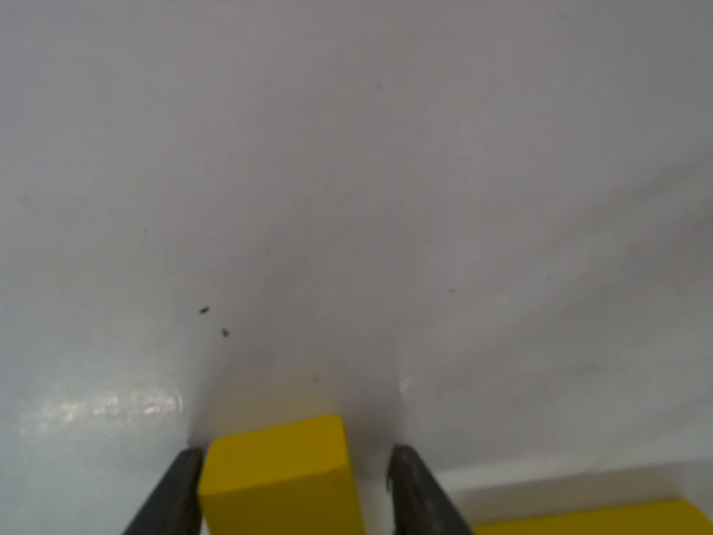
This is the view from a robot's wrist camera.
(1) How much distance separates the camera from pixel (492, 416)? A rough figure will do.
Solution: It's about 0.11 metres away.
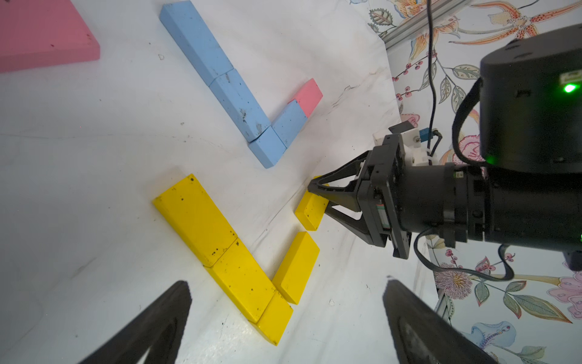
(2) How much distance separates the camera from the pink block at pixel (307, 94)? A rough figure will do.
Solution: It's about 0.27 metres away.
